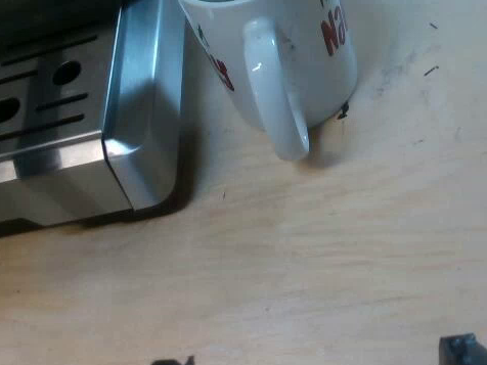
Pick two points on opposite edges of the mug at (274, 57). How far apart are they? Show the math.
Physical size ~ 7.7 cm
Edge pixels: (224, 85), (346, 19)
Size in the image = sqrt((346 - 224)**2 + (85 - 19)**2) = 139 px
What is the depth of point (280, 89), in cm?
29.7
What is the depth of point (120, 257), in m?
0.363
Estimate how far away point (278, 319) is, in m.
0.315
